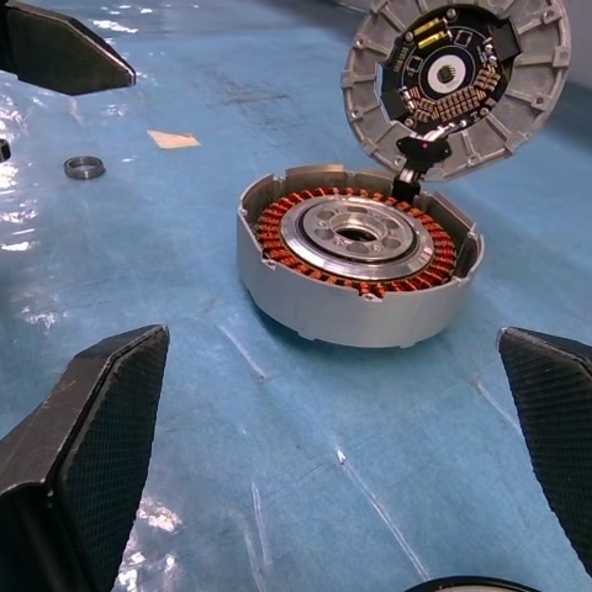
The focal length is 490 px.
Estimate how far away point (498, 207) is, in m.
0.293
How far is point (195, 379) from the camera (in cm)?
16.8
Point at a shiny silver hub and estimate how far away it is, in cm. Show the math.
Position in the image: (352, 237)
Endpoints: (283, 223), (433, 253)
Apparent span = √((433 − 283)² + (253 − 223)²) = 153 px
Actual span ≈ 6.0 cm
Depth = focal length × actual span ÷ apparent span = 490 × 6.0 ÷ 153 = 19.2 cm
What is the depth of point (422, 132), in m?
0.226
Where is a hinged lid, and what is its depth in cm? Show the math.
Position in the image: (475, 68)
Endpoints: (343, 90), (561, 90)
Apparent span = 561 − 343 = 218 px
Actual span ≈ 9.2 cm
Depth = focal length × actual span ÷ apparent span = 490 × 9.2 ÷ 218 = 20.7 cm
